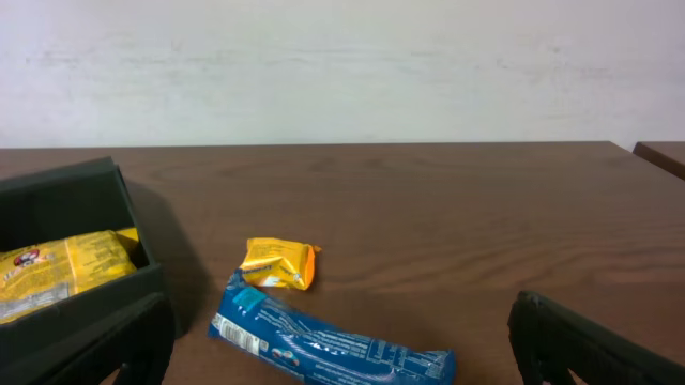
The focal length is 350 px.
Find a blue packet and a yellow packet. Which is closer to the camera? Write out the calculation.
Blue packet: at (326, 356), depth ≈ 22.2 cm
Yellow packet: at (276, 266), depth ≈ 30.8 cm
Depths: 22.2 < 30.8
Closer to the camera: blue packet
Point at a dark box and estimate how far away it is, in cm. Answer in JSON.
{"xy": [65, 202], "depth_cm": 33.0}
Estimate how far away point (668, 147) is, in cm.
60.3
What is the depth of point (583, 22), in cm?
53.6
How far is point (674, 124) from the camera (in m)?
0.621
